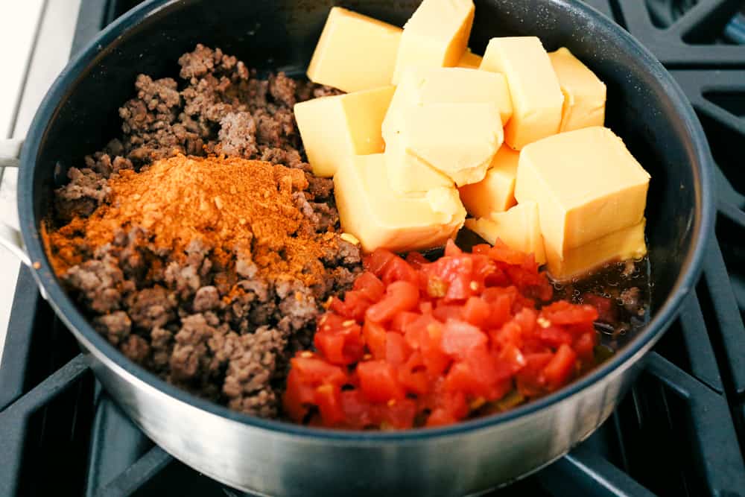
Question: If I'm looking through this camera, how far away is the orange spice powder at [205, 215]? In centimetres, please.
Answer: ~46.6 cm

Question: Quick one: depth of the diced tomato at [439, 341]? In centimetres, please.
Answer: ~43.5 cm

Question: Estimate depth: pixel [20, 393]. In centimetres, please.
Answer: ~45.4 cm

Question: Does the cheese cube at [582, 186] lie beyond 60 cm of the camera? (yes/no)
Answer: no

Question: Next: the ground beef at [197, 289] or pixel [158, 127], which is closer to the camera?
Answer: the ground beef at [197, 289]

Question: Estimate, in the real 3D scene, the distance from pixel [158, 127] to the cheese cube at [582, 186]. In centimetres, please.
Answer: ~19.1 cm

